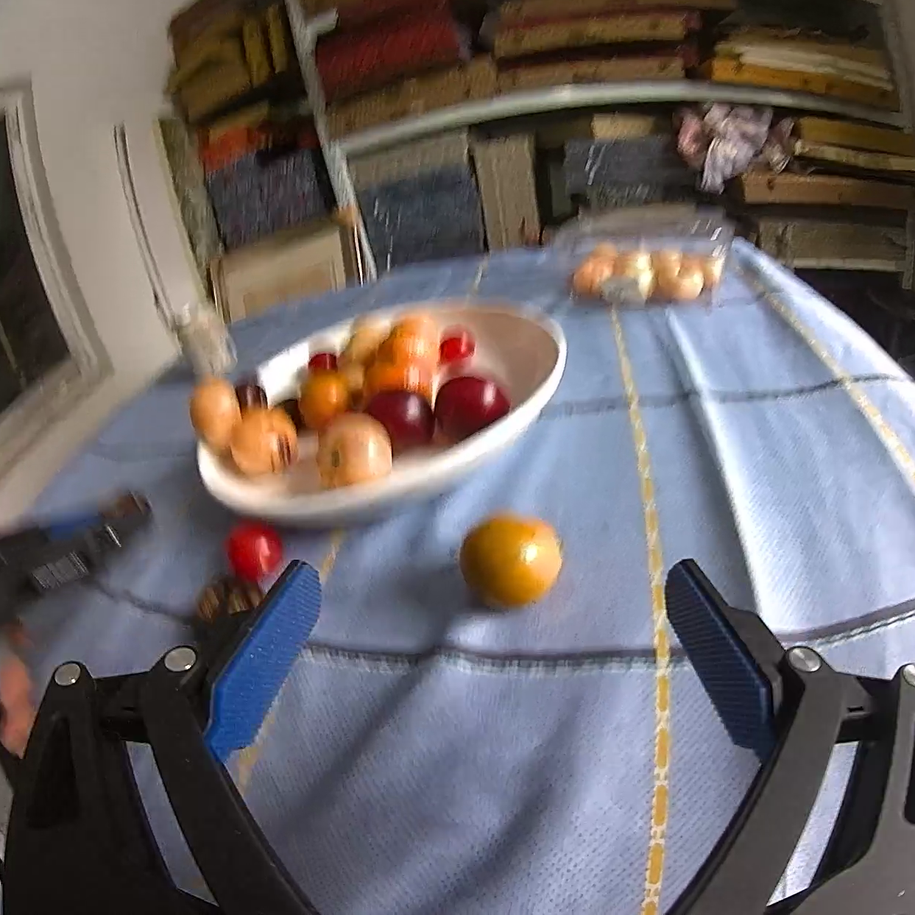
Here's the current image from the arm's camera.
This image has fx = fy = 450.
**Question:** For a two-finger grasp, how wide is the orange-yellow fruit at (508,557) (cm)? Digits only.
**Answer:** 3.8

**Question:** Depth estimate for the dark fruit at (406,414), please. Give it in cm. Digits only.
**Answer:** 23.7

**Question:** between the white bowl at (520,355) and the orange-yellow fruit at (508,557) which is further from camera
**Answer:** white bowl

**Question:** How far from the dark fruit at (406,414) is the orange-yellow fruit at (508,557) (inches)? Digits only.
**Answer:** 4.3

